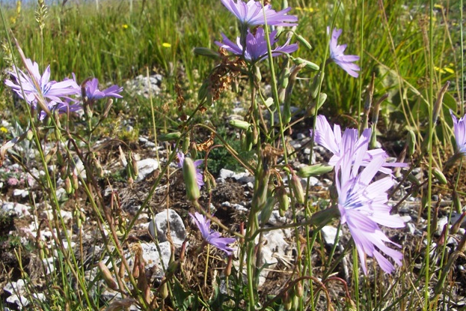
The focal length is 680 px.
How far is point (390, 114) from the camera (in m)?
0.596
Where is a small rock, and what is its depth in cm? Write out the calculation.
Location: (167, 223)
Opposite edges: (154, 218), (185, 237)
Size in the image = sqrt((185 - 154)**2 + (237 - 218)**2) = 36 px
Actual size ~ 2.5 cm
Distance = focal length * actual size / size in the image = 680 * 2.5 / 36 = 47.2 cm
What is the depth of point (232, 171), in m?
0.539
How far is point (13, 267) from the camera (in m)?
0.447
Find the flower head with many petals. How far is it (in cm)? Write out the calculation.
Location: (366, 201)
Opposite edges: (348, 133), (386, 272)
Size in the image = sqrt((386 - 348)**2 + (272 - 133)**2) = 144 px
Actual size ~ 5.0 cm
Distance = focal length * actual size / size in the image = 680 * 5.0 / 144 = 23.6 cm
